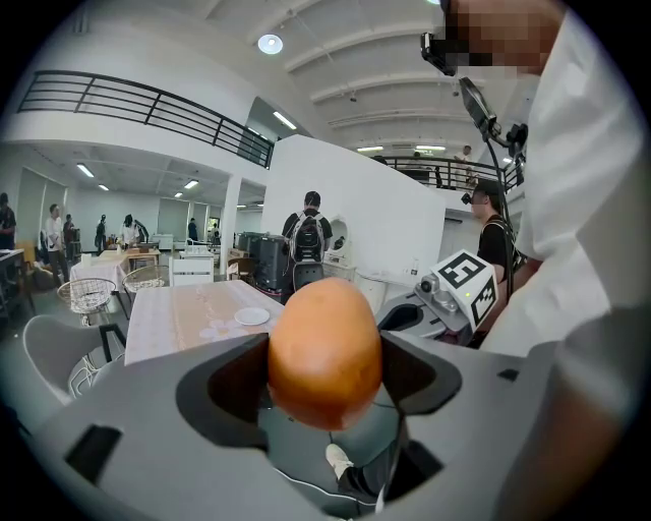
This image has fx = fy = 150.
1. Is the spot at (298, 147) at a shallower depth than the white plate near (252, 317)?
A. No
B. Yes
A
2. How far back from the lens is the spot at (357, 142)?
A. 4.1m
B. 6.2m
B
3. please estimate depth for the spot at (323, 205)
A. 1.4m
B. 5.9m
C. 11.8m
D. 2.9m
D
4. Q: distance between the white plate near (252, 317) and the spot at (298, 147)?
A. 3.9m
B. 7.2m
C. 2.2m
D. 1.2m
A
